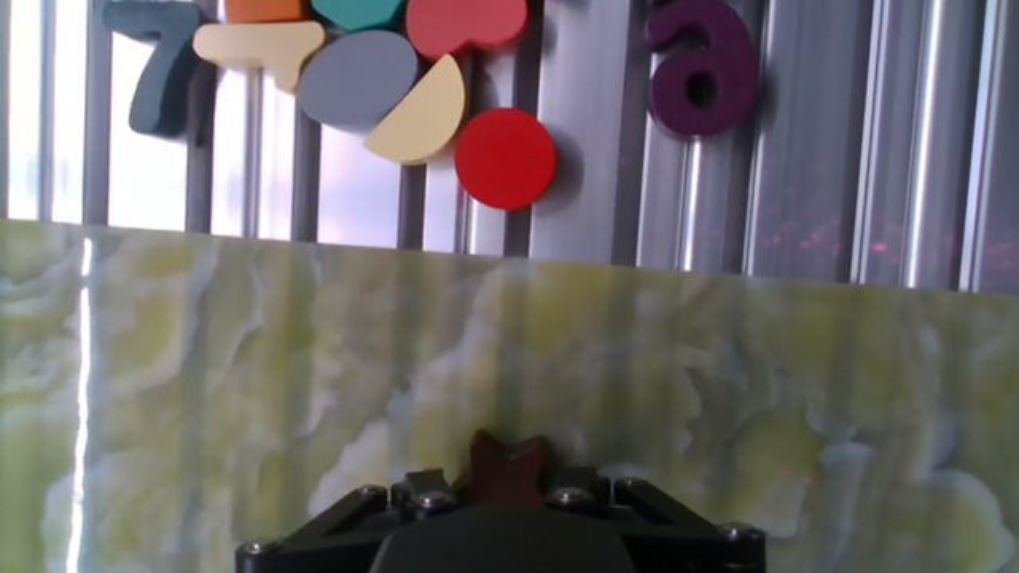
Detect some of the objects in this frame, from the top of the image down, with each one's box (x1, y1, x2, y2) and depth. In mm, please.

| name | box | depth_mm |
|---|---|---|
| purple number six | [646, 0, 758, 137] | 253 |
| dark teal number seven | [103, 2, 202, 137] | 256 |
| beige number block | [193, 21, 326, 94] | 254 |
| gray oval block | [298, 30, 419, 129] | 254 |
| red circle block | [455, 108, 556, 210] | 250 |

